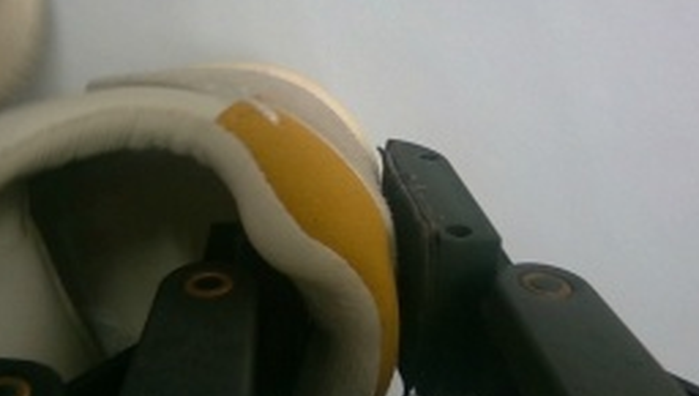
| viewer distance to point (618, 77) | 5.2 in. |
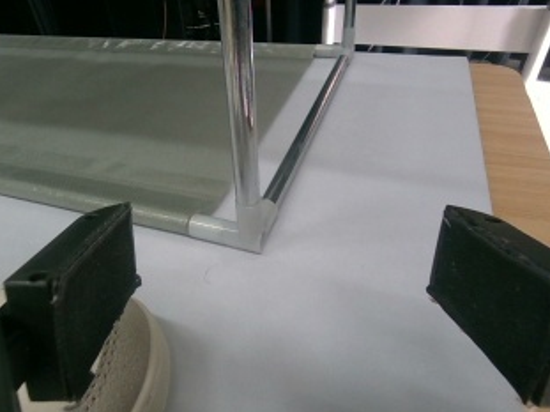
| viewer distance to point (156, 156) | 9.4 in. |
